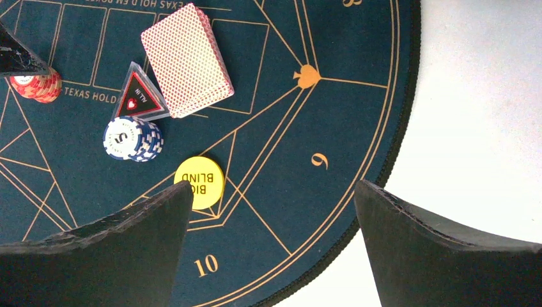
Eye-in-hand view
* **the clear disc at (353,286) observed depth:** can't see any clear disc
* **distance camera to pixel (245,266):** 25.3 cm
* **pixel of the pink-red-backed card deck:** (186,61)
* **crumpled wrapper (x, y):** not in this picture
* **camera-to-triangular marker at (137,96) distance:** 27.7 cm
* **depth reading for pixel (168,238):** 11.7 cm
